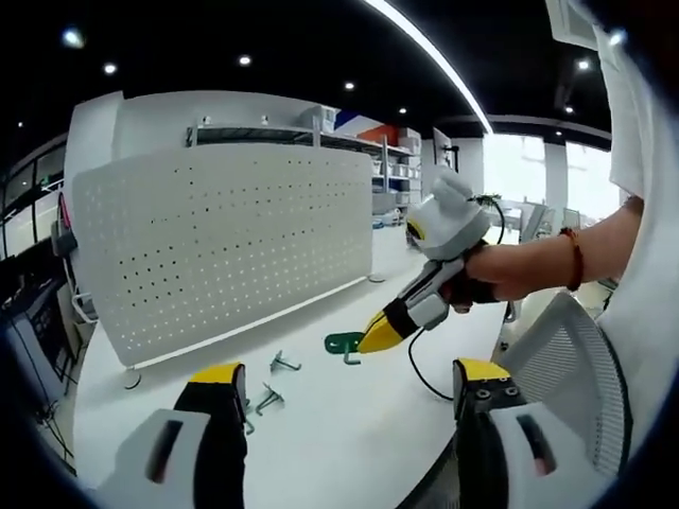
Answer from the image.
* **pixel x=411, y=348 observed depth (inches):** 14.4
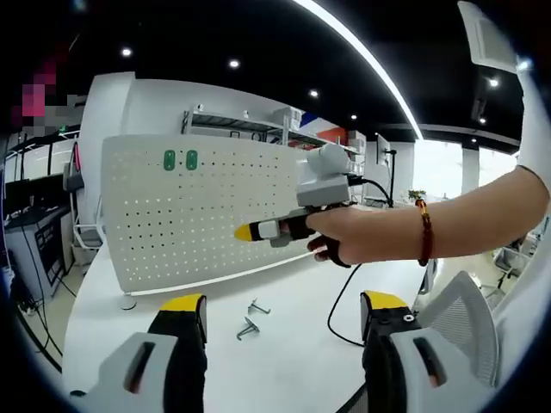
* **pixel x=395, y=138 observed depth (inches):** 183.2
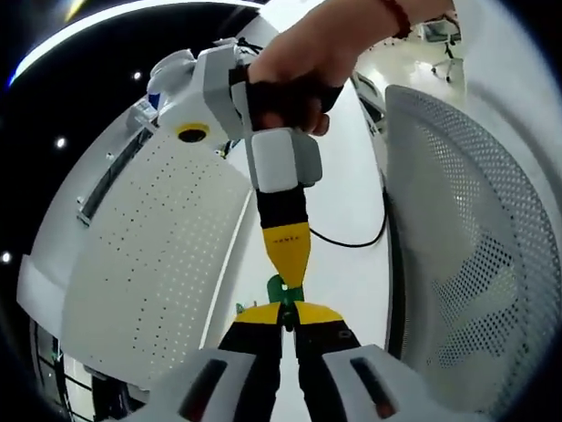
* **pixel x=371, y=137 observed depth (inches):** 15.4
